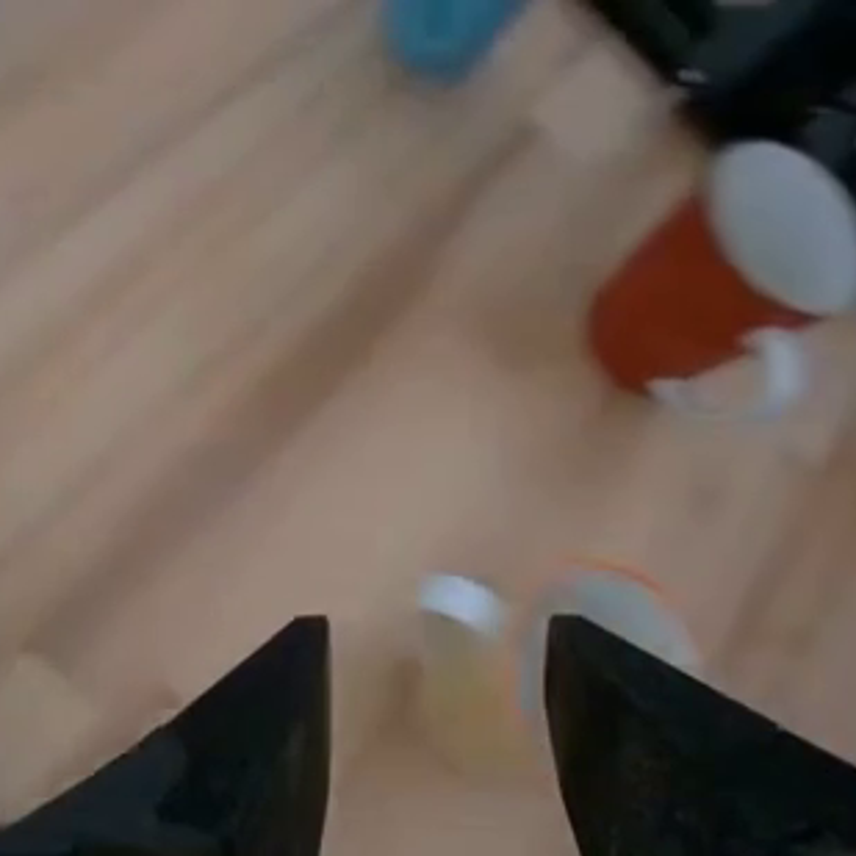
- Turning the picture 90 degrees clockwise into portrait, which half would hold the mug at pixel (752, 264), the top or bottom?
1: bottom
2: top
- 1
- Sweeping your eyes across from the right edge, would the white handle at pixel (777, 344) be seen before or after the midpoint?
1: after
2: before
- 2
